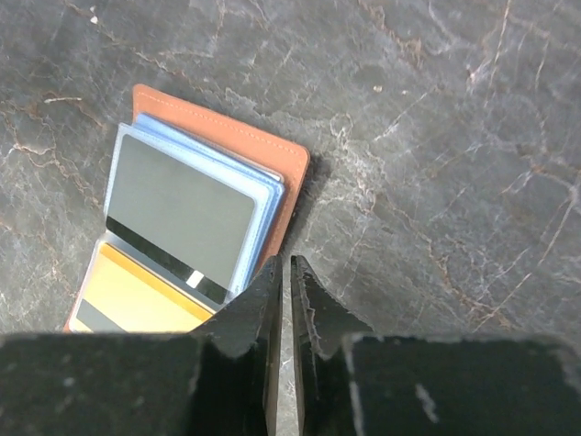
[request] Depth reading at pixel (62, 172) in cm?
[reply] 24.7 centimetres
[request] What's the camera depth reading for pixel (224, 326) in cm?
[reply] 8.1 centimetres
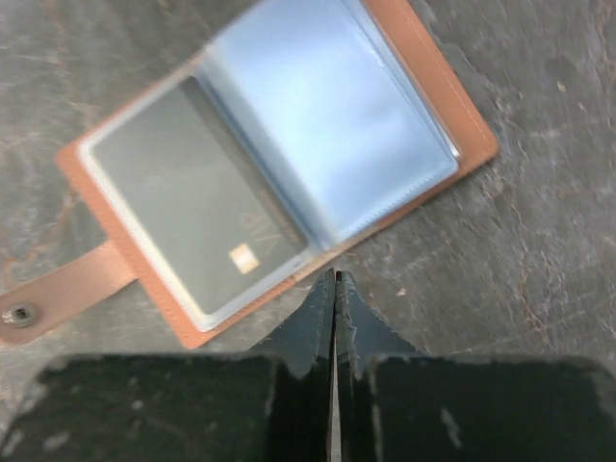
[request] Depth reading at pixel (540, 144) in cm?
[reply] 16.8 centimetres
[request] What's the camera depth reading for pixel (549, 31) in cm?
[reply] 16.4 centimetres
